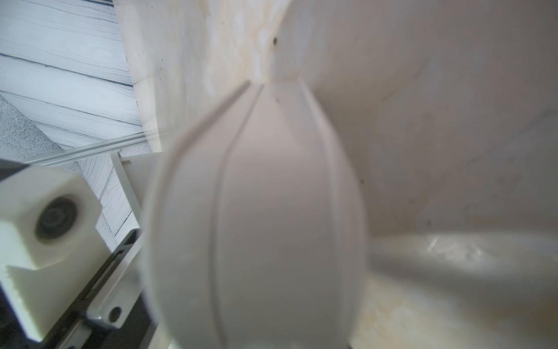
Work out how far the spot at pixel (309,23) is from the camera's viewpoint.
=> 7.3 cm.
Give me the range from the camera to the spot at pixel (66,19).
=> 36.2 cm.
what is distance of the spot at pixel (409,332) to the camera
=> 8.7 cm.
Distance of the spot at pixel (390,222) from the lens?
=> 7.6 cm.
